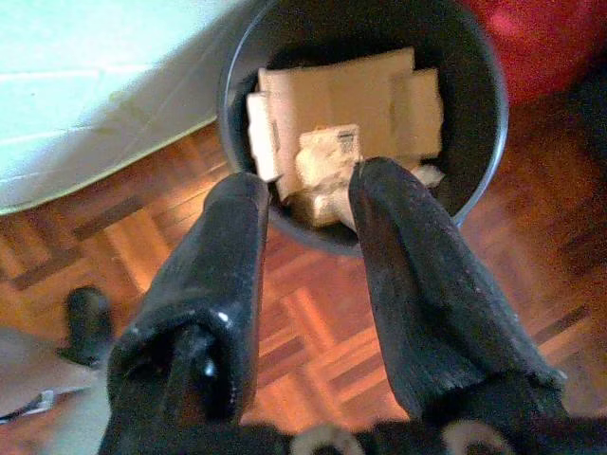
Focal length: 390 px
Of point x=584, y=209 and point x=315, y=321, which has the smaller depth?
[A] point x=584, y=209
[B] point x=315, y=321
B
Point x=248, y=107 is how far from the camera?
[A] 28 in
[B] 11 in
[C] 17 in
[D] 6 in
C
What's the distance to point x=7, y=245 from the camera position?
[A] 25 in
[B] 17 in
A
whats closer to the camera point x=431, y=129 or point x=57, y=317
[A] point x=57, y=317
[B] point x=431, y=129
B
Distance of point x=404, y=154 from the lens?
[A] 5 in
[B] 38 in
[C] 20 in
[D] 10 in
C
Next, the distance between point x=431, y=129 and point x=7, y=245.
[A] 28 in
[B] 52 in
A
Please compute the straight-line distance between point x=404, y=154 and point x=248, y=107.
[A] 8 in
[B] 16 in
A
